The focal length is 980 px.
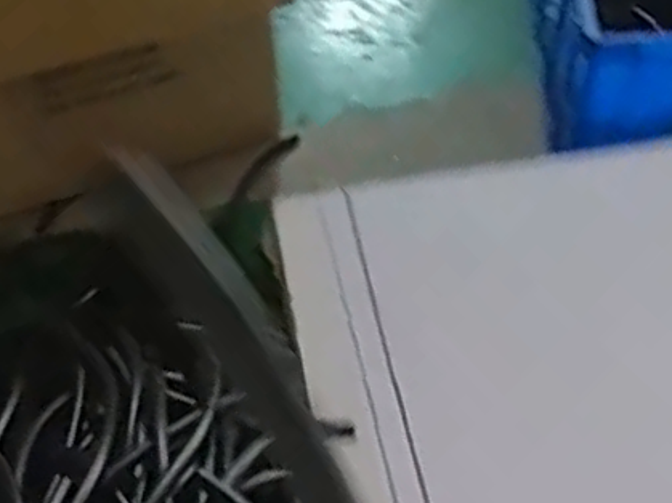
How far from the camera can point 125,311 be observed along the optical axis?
1197 mm

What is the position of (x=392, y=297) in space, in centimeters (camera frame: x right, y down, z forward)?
(5.4, 4.5, 100.2)

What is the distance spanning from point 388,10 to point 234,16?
18.55 inches

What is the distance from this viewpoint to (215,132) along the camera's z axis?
1.37 metres

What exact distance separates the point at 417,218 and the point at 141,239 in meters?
0.40

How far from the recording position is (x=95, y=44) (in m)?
1.22

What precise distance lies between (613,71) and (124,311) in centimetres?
68.4

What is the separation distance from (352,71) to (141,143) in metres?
0.41

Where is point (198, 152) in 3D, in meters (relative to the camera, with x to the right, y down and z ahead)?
(-0.200, -0.143, 1.384)

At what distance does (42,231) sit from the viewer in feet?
4.46

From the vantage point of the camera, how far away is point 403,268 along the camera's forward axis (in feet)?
3.26

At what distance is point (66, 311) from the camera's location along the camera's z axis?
47.39 inches

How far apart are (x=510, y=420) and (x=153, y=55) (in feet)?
2.09

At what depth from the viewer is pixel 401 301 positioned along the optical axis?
1005mm

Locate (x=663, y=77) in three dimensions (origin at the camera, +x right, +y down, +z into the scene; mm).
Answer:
(399, -217, 1239)

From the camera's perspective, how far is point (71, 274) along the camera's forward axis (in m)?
1.21

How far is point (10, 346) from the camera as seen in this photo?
120.1 cm
